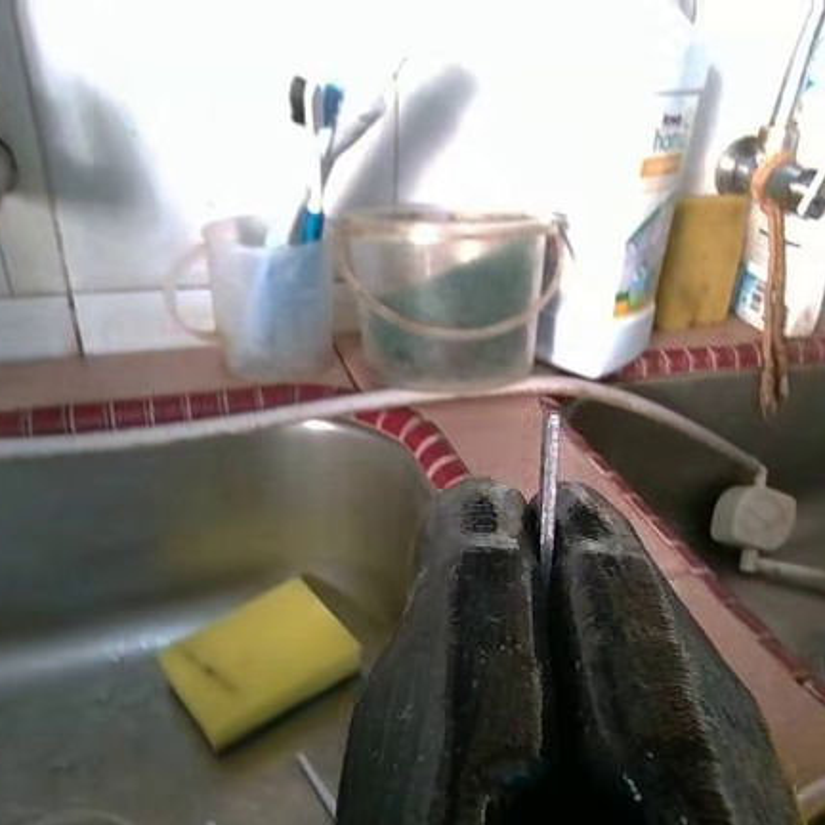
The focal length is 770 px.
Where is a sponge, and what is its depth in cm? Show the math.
Position in the image: (279, 650)
Edges: (185, 704), (334, 619)
Span in the image = √((334 - 185)² + (704 - 619)²) = 172 px
True span ≈ 9.1 cm
Distance = focal length · true span / span in the image = 770 · 9.1 / 172 = 40.7 cm
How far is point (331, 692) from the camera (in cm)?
43.8
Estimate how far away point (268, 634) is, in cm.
43.8
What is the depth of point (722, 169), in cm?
54.1
